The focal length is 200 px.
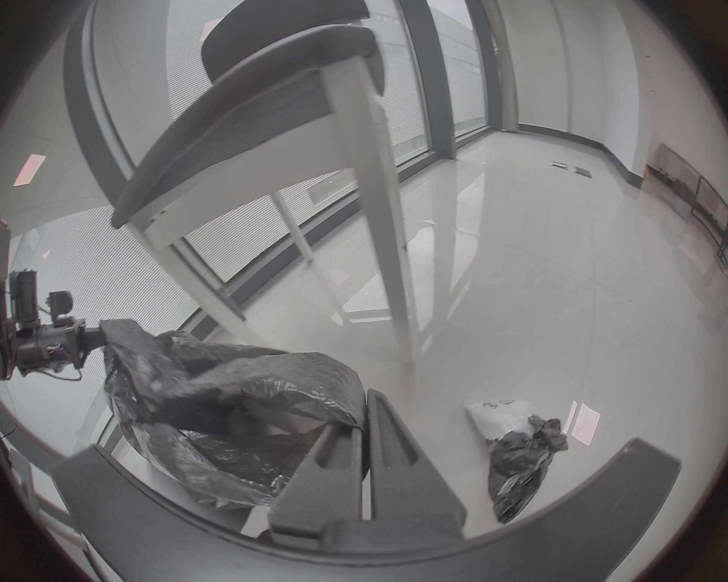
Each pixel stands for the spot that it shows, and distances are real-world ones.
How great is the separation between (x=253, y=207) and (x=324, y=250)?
0.305m

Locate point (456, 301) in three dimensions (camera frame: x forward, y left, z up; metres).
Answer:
(0.432, -0.218, -0.023)

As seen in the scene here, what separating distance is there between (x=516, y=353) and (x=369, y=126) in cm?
43.5

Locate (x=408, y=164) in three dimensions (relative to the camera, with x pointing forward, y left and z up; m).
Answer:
(0.976, -0.258, 0.722)

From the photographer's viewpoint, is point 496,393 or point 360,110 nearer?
point 360,110

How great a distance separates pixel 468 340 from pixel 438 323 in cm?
7.4

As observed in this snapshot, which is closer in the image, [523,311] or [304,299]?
[523,311]

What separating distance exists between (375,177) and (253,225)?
67.1 cm

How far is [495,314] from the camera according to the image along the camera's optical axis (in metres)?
0.383

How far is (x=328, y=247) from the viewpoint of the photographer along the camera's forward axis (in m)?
0.697

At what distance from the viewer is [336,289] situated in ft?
1.827

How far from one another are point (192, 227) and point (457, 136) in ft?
6.194

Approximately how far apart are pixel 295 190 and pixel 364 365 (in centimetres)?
67.8

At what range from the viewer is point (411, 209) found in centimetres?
73.6

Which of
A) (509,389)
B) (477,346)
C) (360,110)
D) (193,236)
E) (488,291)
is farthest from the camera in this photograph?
(193,236)

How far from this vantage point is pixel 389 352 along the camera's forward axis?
0.402 metres

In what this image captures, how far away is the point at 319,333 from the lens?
1.574 ft

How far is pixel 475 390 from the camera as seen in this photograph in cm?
30.5

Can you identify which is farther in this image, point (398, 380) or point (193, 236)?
point (193, 236)

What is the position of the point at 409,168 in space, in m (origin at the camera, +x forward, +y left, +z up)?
(0.964, -0.255, 0.686)

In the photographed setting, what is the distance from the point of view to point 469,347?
0.358 m

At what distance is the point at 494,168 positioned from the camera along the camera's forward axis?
2.870 feet

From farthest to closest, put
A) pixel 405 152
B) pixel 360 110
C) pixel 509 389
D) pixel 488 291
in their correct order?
pixel 405 152 → pixel 488 291 → pixel 509 389 → pixel 360 110
